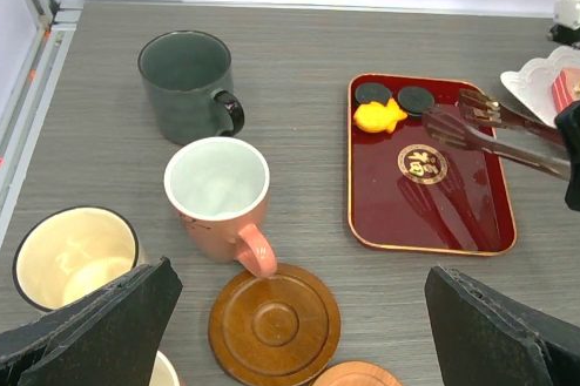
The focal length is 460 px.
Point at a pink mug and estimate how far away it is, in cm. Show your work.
Location: (216, 181)
Edge pixels: (213, 137), (223, 261)
Apparent size = √((223 - 213)² + (261 - 137)²) = 124 px
Physical size ≈ 10.9 cm
Distance from the camera = focal length · physical size / apparent size = 460 · 10.9 / 124 = 40.4 cm
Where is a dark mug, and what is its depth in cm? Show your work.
Location: (184, 66)
Edge pixels: (148, 95), (232, 76)
Apparent size = √((232 - 148)² + (95 - 76)²) = 86 px
Physical size ≈ 8.3 cm
Distance from the camera = focal length · physical size / apparent size = 460 · 8.3 / 86 = 44.4 cm
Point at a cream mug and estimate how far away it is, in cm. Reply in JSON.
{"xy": [80, 248], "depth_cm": 37.3}
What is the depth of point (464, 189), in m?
0.495
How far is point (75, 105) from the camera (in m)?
0.523
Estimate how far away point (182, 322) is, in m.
0.400
